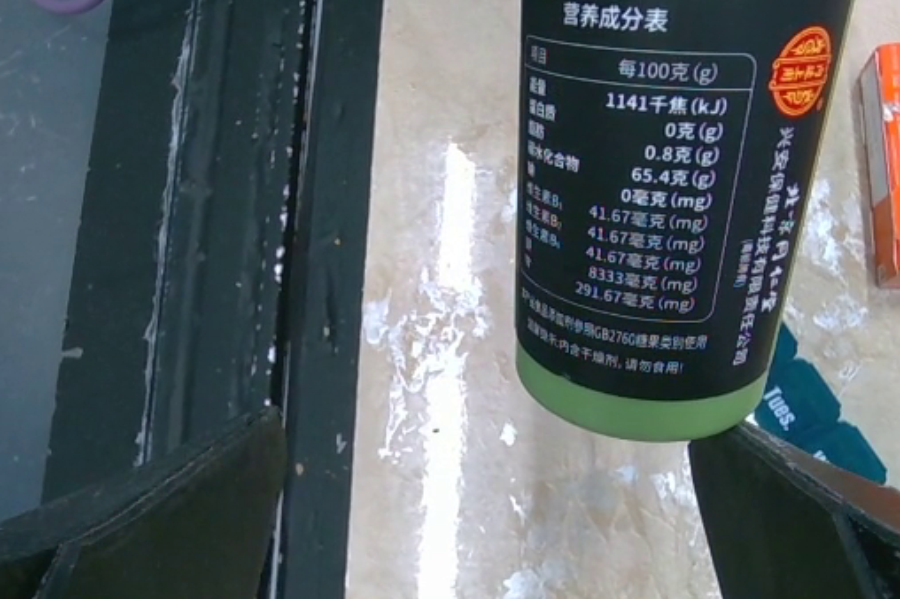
gripper advance to level with the bottle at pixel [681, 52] = 0.2 inches
sideways move to the bottle = right 1.0 inches
